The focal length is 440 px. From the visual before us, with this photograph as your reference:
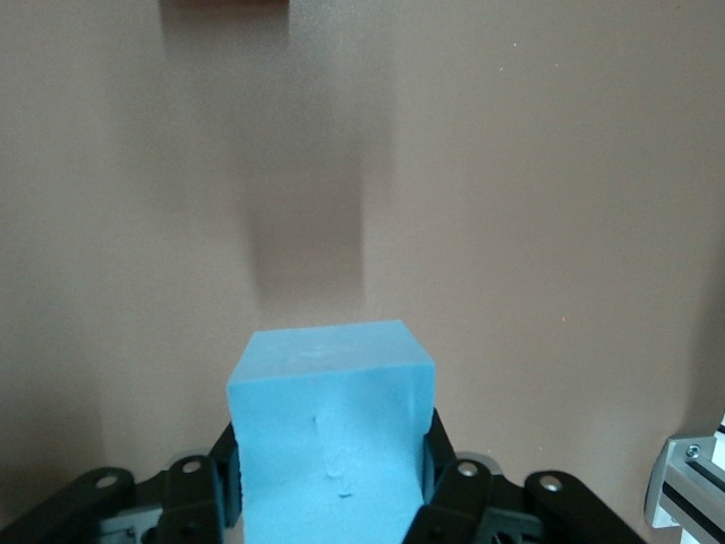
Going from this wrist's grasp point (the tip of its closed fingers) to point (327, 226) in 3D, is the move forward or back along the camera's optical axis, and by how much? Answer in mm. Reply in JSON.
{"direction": "forward", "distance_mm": 95}

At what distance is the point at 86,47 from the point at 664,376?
1.392 feet

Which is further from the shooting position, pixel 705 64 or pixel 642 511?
pixel 642 511

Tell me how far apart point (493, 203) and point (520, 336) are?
9.3 centimetres

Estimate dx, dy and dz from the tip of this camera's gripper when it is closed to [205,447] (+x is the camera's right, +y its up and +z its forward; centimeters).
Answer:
(-9.3, -4.7, 11.7)

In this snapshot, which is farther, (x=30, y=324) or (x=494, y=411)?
(x=494, y=411)

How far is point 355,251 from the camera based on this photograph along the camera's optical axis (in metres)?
0.265

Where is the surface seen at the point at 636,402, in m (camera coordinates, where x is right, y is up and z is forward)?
(0.203, -0.095, 0.328)

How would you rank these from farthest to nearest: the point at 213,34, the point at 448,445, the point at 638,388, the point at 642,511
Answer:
the point at 642,511 > the point at 638,388 > the point at 213,34 > the point at 448,445

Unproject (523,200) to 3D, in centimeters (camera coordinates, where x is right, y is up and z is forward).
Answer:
(9.9, 4.8, 27.5)

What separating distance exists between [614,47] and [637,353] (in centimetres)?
20.7

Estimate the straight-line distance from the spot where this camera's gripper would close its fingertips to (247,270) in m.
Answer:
0.129

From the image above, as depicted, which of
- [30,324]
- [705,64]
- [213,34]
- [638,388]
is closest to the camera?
[213,34]

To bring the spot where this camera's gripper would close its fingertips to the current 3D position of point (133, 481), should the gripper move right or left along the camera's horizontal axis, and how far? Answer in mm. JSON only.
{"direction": "left", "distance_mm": 49}

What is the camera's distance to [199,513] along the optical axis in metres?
0.089

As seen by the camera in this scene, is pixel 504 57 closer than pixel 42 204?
No

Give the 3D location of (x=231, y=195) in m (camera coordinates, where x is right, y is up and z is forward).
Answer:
(-0.075, 0.046, 0.246)

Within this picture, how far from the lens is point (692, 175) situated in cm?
29.0

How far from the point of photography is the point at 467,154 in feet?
0.859

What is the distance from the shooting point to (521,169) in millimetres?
270

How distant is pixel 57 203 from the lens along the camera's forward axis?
233mm

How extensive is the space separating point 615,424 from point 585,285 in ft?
0.389

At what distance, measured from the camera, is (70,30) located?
0.707ft

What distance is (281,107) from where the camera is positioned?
0.239 meters

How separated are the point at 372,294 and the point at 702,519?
29.3 centimetres

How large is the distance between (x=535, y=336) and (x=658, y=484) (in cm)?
17.7

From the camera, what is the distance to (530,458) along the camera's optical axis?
1.064 ft
